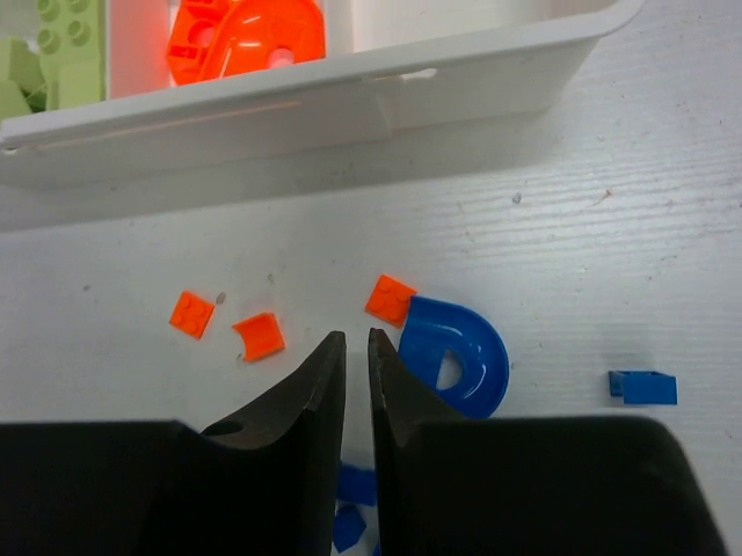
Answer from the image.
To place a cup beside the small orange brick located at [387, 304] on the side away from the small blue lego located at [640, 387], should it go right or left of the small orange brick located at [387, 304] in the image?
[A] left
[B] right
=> A
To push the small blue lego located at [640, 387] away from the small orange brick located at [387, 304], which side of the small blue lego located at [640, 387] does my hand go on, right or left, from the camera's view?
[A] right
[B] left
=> B
